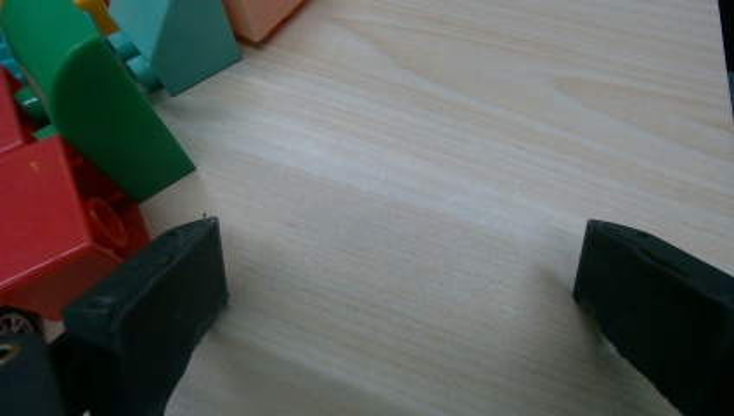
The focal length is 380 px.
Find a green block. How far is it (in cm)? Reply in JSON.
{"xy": [103, 117], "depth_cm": 8.5}
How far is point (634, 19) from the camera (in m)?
0.148
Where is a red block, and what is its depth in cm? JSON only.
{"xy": [71, 226], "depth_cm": 7.2}
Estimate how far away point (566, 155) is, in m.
0.118
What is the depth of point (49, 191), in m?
0.076
